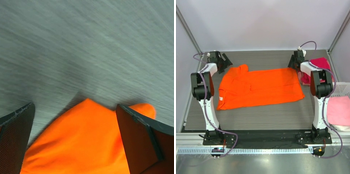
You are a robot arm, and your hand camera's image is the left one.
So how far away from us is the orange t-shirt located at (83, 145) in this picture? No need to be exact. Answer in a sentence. The camera is separated from the orange t-shirt located at (83, 145) by 188 millimetres.
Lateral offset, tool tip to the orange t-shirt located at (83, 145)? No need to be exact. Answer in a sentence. The off-center distance of the orange t-shirt located at (83, 145) from the gripper centerline is 8 millimetres to the right.
